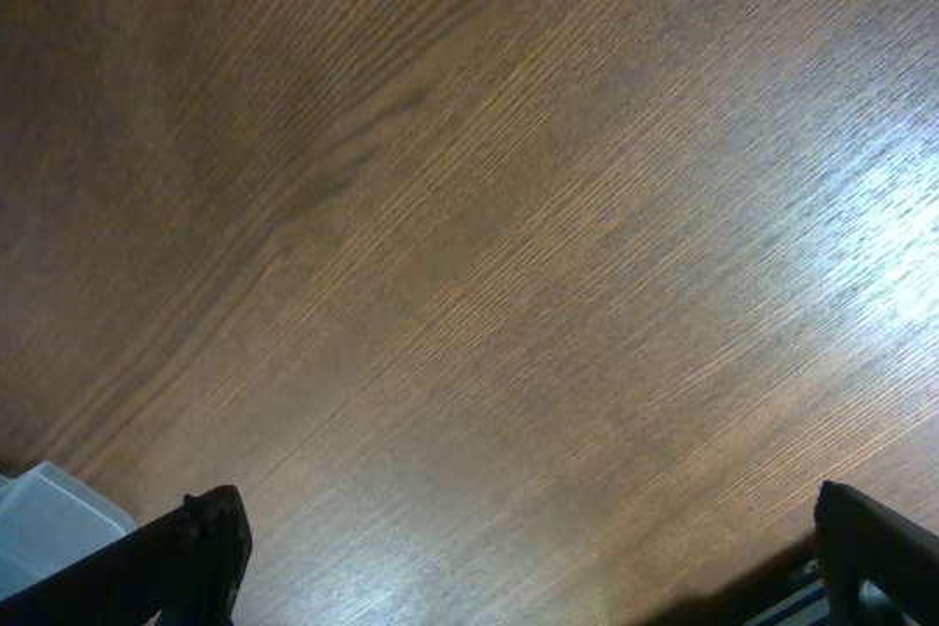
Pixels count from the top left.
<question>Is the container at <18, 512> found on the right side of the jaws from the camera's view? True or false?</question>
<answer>false</answer>
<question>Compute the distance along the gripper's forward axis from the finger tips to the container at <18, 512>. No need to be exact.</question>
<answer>6 inches</answer>
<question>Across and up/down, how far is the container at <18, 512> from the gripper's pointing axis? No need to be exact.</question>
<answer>left by 11 inches, down by 6 inches</answer>
